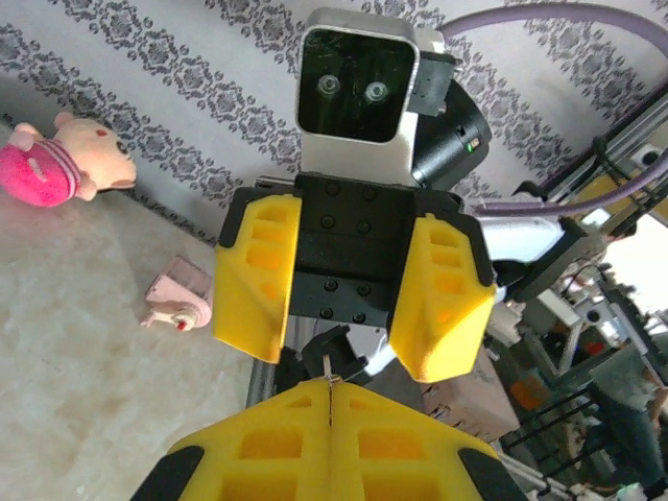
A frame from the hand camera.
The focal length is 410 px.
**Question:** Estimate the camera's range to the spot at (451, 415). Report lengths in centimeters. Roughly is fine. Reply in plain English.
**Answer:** 77 centimetres or so.

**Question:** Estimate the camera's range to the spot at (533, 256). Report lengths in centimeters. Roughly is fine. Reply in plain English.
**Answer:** 44 centimetres or so.

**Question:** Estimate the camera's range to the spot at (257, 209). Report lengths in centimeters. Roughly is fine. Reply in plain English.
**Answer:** 15 centimetres or so.

